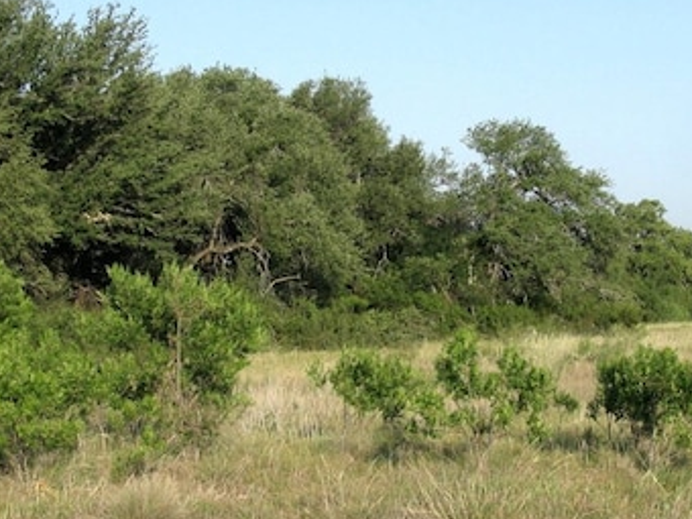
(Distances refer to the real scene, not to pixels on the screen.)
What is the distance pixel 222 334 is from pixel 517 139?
35259 mm

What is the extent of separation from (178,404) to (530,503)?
401cm

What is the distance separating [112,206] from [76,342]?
42.8ft

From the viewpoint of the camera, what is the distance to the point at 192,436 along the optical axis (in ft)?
33.3

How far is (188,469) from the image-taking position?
9383 millimetres

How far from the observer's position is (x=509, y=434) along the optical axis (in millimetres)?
10642

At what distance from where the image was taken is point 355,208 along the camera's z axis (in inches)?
1617

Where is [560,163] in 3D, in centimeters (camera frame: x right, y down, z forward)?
(914, -407, 4330)

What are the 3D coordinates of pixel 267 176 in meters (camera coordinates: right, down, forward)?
(-2.57, -2.75, 34.16)

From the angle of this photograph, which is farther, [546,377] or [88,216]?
[88,216]

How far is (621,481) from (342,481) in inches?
92.7

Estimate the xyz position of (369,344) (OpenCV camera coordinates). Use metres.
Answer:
(0.70, 2.54, 30.43)

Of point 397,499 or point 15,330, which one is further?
point 15,330

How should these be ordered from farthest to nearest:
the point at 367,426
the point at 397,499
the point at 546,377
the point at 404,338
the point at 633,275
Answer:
the point at 633,275 → the point at 404,338 → the point at 367,426 → the point at 546,377 → the point at 397,499

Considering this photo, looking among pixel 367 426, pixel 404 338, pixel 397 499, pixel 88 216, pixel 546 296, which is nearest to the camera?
pixel 397 499

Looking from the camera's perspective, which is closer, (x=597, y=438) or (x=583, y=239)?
(x=597, y=438)

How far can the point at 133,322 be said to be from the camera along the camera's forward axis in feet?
33.1

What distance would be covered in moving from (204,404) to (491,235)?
3212 centimetres

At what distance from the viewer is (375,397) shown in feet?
33.6

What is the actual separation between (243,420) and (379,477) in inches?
155

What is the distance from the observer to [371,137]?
148 ft

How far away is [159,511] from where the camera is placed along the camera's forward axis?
25.1 feet

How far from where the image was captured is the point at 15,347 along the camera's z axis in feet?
31.5
